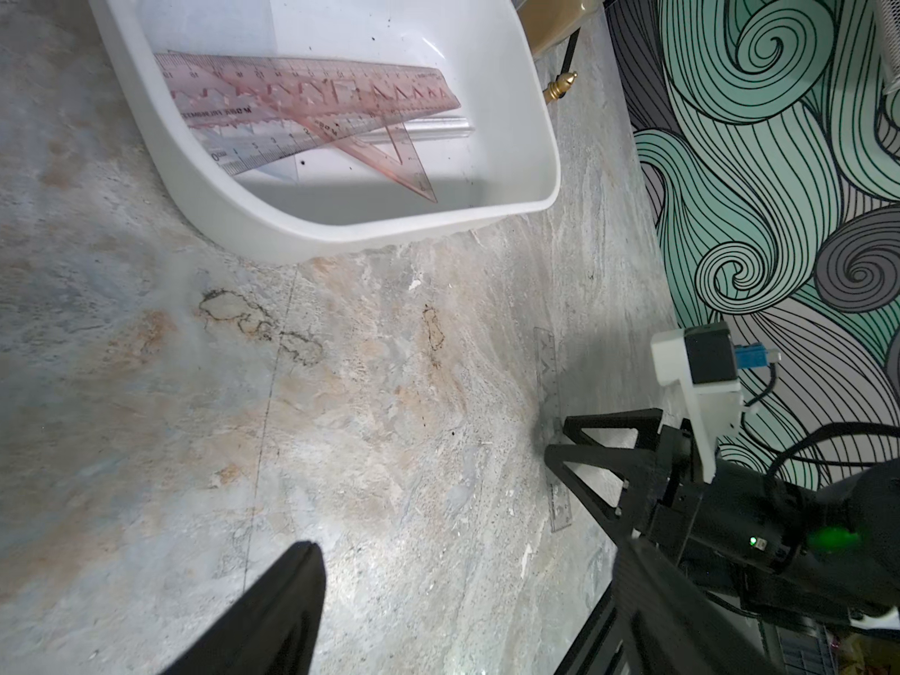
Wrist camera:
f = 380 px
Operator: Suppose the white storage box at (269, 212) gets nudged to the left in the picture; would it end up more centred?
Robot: No.
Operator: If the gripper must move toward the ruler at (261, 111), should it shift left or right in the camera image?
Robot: Left.
